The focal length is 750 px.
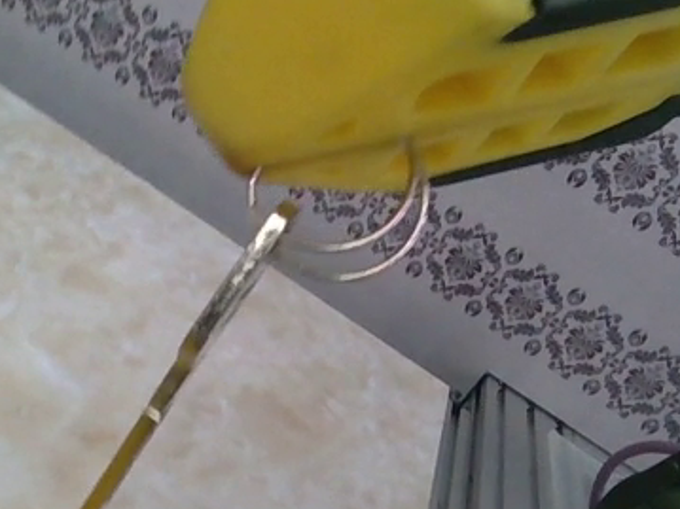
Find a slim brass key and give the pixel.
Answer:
[182,368]

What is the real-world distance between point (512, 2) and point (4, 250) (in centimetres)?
40.5

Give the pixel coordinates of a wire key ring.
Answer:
(358, 231)

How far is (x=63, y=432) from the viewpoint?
1.086ft

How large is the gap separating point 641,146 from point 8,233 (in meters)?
0.446

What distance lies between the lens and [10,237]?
0.431 meters

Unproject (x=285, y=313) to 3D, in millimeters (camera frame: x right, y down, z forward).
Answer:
(-41, 43, 541)

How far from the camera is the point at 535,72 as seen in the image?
0.091m

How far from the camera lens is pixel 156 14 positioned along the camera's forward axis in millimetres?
615

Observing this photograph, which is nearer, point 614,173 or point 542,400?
point 614,173

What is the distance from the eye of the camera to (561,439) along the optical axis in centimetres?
62.0

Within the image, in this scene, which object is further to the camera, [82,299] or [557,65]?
[82,299]

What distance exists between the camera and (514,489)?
517mm

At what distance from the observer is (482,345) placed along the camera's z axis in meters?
0.639

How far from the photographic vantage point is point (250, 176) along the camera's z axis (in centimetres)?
9.3

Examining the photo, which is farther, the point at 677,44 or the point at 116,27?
the point at 116,27

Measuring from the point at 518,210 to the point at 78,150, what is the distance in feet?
1.139

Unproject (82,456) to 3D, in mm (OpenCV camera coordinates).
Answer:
(-117, 92, 326)

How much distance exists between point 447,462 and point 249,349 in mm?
161
